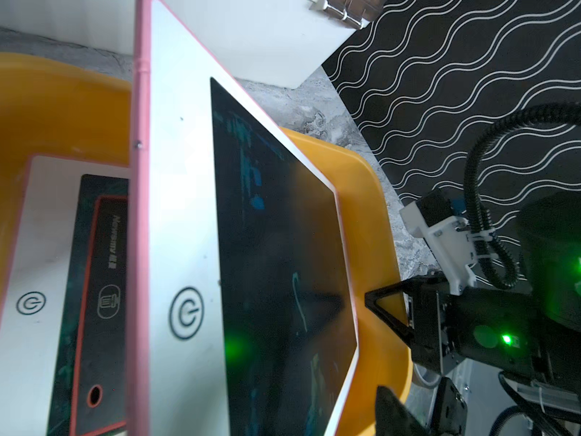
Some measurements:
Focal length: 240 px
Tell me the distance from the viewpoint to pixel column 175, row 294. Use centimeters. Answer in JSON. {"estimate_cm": 6.4}
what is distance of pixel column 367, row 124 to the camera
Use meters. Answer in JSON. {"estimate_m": 0.467}
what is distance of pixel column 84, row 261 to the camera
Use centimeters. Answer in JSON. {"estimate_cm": 16.1}
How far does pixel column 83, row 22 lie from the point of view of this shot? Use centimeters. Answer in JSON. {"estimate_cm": 17.9}
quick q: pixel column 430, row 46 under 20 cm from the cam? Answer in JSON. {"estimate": false}
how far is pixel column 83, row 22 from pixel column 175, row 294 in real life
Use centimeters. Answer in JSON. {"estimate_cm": 23.0}
